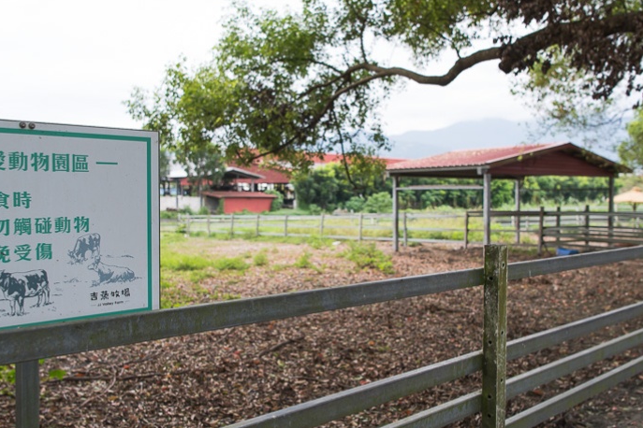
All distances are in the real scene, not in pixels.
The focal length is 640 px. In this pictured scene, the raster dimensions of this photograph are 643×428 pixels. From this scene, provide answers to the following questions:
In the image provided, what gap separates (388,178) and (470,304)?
505 inches

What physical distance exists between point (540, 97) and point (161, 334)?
13472 millimetres

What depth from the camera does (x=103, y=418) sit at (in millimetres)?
4752

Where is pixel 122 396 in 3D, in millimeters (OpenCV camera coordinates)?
(-1623, 1489, 5228)

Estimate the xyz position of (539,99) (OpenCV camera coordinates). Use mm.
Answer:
(4757, -2502, 14029)

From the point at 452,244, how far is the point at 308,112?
1183 cm

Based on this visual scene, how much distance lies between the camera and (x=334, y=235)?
2423cm

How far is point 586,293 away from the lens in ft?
35.9

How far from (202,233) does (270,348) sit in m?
21.1

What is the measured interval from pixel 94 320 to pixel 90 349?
0.28ft

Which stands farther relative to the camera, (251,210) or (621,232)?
(251,210)

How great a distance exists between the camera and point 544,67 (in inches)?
312

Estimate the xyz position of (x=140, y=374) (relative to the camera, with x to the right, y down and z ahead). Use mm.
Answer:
(-1629, 1447, 5791)

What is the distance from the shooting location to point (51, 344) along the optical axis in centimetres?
174

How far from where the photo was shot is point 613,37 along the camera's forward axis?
25.3ft

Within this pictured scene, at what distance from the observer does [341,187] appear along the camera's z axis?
48.6 meters

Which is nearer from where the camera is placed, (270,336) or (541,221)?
(270,336)

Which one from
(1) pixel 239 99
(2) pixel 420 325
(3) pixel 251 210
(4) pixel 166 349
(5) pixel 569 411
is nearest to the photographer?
(5) pixel 569 411

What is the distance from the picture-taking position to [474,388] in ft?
18.4

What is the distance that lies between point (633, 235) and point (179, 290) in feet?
42.4

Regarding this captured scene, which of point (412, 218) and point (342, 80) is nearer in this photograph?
point (342, 80)

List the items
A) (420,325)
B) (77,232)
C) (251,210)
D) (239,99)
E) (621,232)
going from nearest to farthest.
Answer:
(77,232) < (420,325) < (239,99) < (621,232) < (251,210)

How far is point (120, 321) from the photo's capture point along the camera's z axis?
189cm
